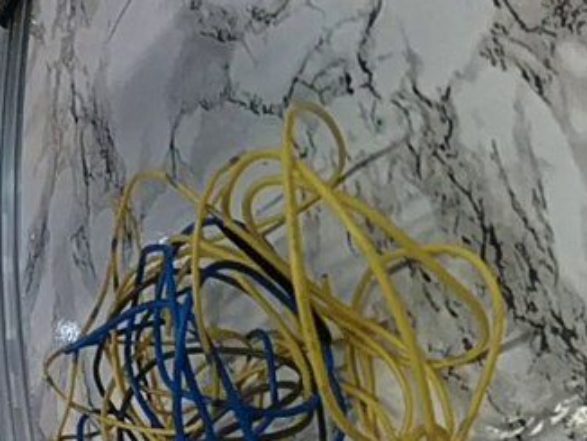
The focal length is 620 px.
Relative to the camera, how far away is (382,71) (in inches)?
6.45

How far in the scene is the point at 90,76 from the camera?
300mm

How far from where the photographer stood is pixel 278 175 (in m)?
0.18

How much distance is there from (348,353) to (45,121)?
25.7 cm

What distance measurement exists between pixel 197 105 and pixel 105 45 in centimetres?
10.5

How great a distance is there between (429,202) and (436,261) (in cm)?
1.5

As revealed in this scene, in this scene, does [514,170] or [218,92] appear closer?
[514,170]

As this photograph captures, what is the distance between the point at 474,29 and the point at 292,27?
0.223 feet

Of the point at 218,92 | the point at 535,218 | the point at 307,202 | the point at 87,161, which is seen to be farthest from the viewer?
the point at 87,161

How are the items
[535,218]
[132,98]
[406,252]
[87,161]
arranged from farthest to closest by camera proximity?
[87,161] > [132,98] > [406,252] > [535,218]

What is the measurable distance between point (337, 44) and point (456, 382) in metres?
0.10

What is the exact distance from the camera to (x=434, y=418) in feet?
0.42

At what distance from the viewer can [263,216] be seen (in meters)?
0.18

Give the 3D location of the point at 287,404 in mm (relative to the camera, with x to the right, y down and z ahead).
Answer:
(-2, 48, 158)

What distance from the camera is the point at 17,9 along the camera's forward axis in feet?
1.48

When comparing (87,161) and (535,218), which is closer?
(535,218)

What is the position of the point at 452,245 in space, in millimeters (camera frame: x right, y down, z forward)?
(36, 6, 139)

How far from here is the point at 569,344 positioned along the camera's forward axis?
11.6cm

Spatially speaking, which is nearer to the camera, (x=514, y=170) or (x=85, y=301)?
(x=514, y=170)

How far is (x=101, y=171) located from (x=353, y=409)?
0.564 ft

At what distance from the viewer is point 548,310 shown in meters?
0.12

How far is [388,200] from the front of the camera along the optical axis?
0.509 ft

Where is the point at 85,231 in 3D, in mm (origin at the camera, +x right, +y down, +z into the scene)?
(-94, 5, 272)
